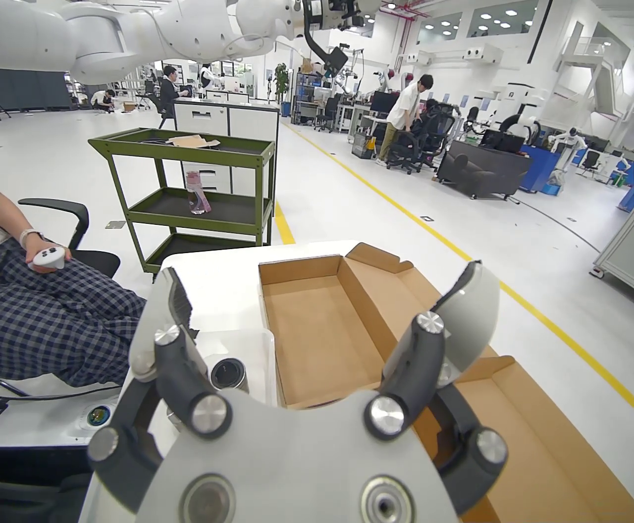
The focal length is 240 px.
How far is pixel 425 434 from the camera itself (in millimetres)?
325

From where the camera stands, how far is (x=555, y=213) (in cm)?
298.7

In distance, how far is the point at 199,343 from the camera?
0.361 m

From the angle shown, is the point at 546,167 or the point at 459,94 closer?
the point at 546,167

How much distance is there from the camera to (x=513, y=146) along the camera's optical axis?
2.828 meters

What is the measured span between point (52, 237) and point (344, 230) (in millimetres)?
2093

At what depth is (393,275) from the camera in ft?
2.205

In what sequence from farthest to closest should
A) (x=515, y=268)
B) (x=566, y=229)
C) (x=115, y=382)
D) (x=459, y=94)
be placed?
(x=459, y=94)
(x=566, y=229)
(x=515, y=268)
(x=115, y=382)

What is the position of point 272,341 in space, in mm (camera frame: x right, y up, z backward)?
(-62, -137, -357)

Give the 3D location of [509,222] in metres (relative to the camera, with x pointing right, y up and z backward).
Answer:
(2.197, 0.320, -2.539)

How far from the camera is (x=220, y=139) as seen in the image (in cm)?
118.0

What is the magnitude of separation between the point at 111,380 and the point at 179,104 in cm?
164.2

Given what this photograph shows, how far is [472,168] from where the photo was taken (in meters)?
2.965

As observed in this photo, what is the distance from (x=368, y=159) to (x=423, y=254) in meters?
2.796

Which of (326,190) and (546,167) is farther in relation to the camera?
(546,167)

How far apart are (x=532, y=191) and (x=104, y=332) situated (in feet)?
16.679

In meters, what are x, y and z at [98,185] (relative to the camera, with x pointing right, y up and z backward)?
(-2.055, 0.631, -2.161)

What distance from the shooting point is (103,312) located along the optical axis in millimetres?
582

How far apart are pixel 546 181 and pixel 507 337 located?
3.741 meters

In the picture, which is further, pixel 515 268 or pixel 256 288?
pixel 515 268

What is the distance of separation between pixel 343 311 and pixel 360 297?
5.1 cm

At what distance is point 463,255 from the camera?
1872 mm

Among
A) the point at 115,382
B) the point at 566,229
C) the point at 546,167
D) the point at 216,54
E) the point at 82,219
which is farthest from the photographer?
the point at 546,167
